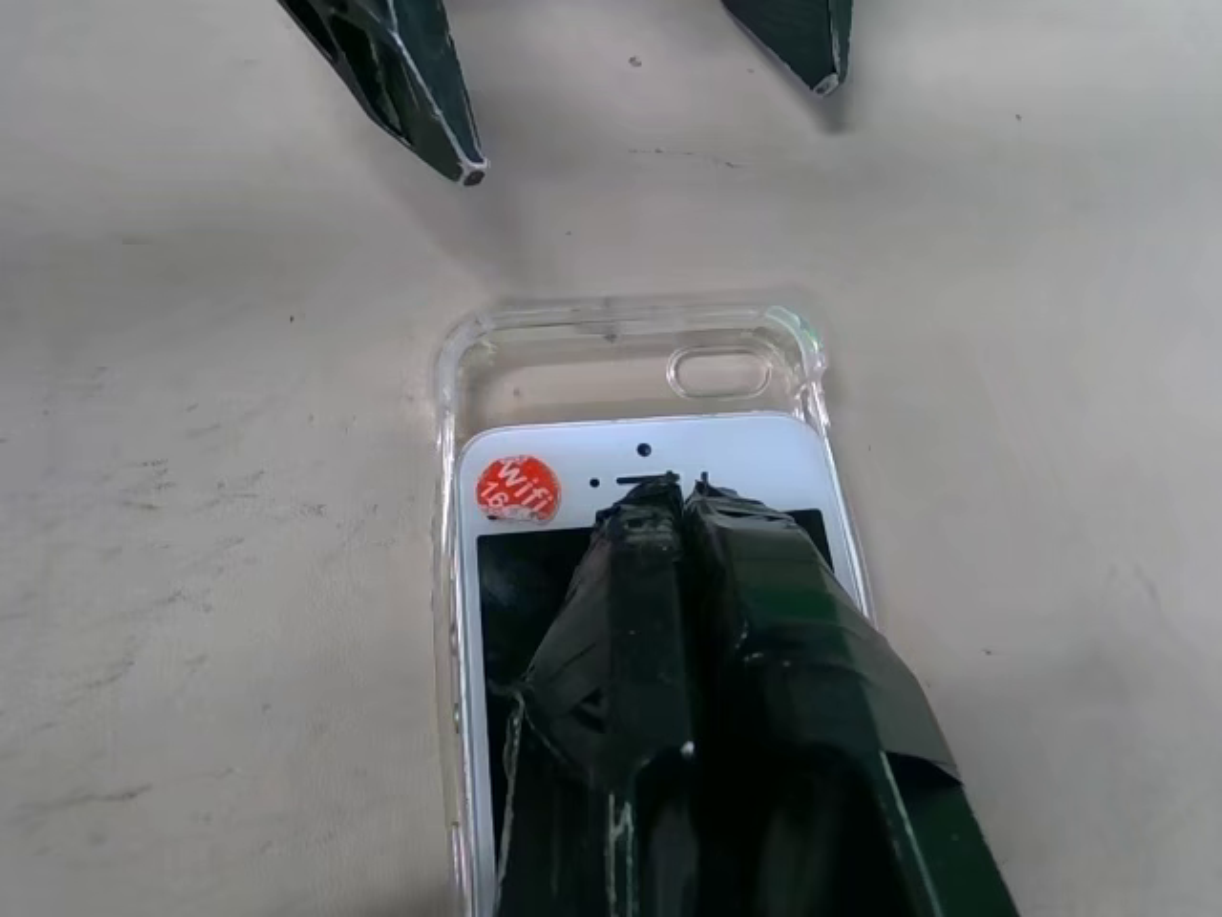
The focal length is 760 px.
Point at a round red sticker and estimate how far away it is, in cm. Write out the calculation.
Position in the image: (516, 490)
Endpoints: (476, 488), (560, 488)
Size in the image = 560 - 476 = 84 px
True size ≈ 1.1 cm
Distance = focal length · true size / size in the image = 760 · 1.1 / 84 = 10.0 cm
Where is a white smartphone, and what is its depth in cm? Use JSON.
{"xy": [766, 461], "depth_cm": 10.9}
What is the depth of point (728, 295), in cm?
12.2
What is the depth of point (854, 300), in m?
0.124
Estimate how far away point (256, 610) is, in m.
0.099
